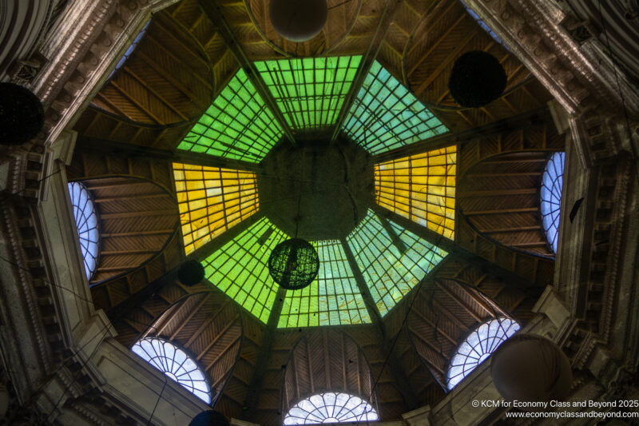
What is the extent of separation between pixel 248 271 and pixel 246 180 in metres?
4.29

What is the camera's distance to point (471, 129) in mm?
16531

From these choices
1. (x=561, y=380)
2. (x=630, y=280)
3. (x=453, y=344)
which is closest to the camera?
(x=561, y=380)

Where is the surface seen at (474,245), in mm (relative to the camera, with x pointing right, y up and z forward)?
(6375, -1344, 18047)

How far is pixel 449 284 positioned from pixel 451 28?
10348 millimetres

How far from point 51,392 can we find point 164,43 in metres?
11.0

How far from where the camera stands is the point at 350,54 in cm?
1528

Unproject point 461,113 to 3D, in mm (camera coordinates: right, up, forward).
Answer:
(5193, 3628, 16109)

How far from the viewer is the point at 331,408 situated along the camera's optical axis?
19406 millimetres

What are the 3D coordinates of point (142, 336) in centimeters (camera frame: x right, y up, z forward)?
(-691, -481, 1719)

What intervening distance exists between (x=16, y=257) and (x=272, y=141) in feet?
39.0

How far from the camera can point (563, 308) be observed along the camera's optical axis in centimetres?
1360

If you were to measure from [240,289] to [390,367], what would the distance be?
7515 mm

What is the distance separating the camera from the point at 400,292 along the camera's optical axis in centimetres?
2016

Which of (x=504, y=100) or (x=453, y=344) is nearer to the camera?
(x=504, y=100)

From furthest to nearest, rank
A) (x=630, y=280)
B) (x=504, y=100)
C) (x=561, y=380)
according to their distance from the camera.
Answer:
(x=504, y=100), (x=630, y=280), (x=561, y=380)

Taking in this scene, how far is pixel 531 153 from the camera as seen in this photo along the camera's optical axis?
1681 cm

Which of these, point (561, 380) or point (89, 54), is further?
point (89, 54)

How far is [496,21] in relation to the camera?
11.0m

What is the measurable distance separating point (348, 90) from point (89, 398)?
46.1 feet

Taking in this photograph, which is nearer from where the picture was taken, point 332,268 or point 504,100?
point 504,100

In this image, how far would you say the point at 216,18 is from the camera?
13844 millimetres

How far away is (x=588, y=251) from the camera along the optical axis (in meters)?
12.2
